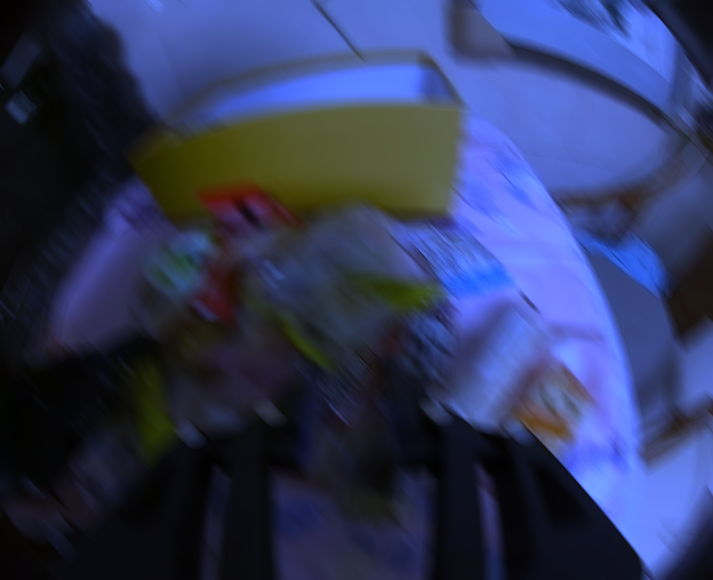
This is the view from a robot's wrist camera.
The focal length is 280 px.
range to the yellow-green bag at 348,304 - 13.9 cm
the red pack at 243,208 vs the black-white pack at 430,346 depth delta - 3.5 cm
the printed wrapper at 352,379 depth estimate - 12.1 cm
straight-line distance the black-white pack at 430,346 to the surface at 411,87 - 33.7 cm
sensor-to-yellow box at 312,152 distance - 18.1 cm
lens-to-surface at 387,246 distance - 16.9 cm
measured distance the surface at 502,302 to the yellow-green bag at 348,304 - 12.3 cm
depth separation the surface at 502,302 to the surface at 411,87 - 10.4 cm
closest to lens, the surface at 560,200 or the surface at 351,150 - the surface at 351,150
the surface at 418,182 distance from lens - 19.0 cm
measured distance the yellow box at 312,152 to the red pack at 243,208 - 6.6 cm
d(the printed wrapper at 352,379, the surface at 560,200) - 58.4 cm
